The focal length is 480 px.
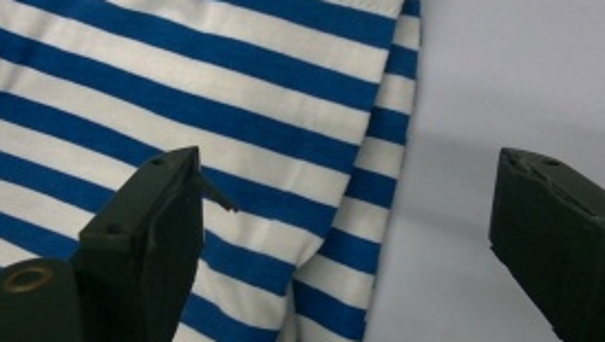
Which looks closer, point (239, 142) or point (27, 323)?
point (27, 323)

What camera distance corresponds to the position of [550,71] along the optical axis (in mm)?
134

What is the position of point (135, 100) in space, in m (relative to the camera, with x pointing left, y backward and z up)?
(0.050, -0.143, 0.021)

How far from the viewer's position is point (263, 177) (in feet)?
0.443

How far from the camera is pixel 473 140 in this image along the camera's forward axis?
138mm

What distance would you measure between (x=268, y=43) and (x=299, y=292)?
0.073 metres

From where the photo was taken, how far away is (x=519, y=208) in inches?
3.31

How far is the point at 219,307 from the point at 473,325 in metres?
0.070

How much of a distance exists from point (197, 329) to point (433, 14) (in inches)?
4.52

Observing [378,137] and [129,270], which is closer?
[129,270]

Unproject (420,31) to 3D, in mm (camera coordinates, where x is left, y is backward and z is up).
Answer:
(-36, -143, 42)

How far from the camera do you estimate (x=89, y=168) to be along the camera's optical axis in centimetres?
14.9

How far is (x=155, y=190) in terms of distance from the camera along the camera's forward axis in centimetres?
7.2

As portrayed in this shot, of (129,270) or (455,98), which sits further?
(455,98)

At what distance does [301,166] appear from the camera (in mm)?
136

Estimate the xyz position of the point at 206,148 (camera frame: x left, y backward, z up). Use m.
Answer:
(0.027, -0.135, 0.006)

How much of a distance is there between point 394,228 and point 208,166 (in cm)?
5.6

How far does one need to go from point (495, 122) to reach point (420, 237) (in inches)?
1.55

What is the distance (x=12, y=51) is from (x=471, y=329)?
16.1cm

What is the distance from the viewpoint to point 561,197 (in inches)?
2.96

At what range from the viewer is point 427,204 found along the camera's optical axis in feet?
0.458
